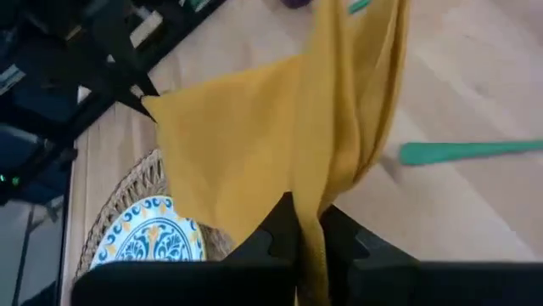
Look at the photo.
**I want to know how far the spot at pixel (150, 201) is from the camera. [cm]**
35.4 cm.

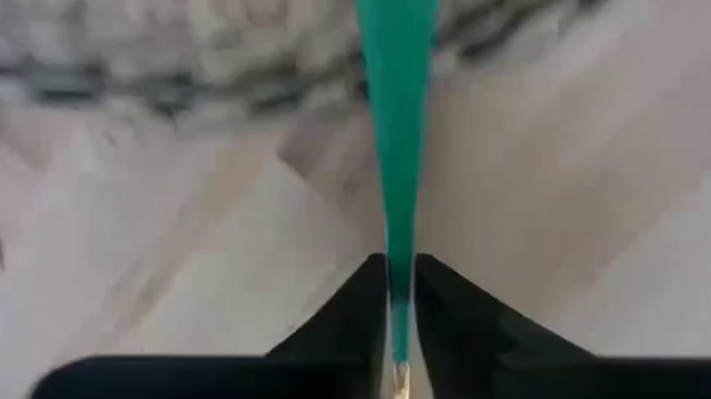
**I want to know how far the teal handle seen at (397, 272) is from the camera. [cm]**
11.0 cm.

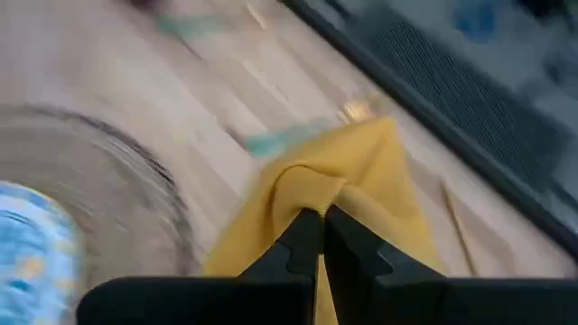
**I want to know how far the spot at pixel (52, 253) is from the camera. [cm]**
28.0 cm.

